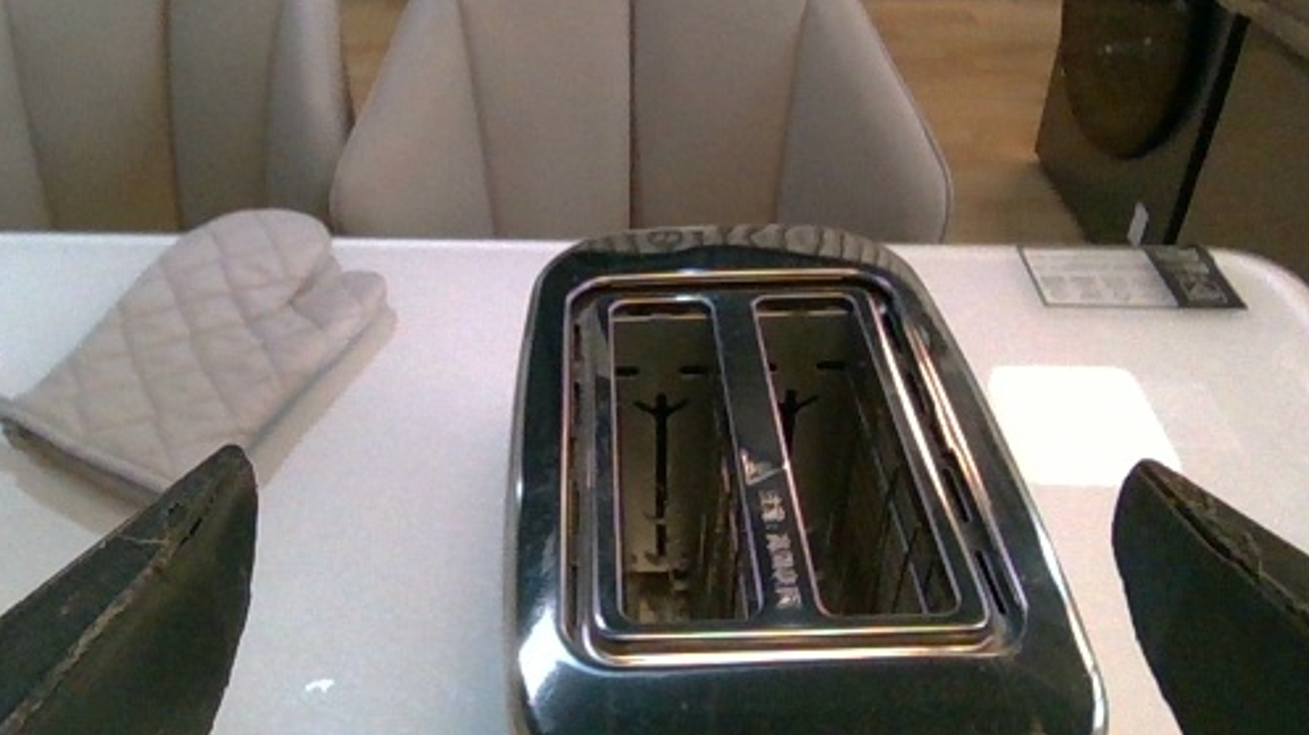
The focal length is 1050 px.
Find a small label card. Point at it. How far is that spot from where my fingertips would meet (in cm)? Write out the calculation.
Where the fingertips would meet: at (680, 492), depth ≈ 10.0 cm
Small label card: at (1162, 277), depth ≈ 73.7 cm
Ahead = object depth - fingertip depth = 73.7 - 10.0 = 63.7 cm
Right of the fingertips ≈ 39.2 cm
Down from the fingertips ≈ -0.8 cm
Straight-line distance = √(ahead² + right² + down²) = √(63.7² + 39.2² + (-0.8)²) = 74.8 cm
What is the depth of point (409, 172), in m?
0.867
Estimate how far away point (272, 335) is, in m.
0.653
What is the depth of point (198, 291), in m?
0.690
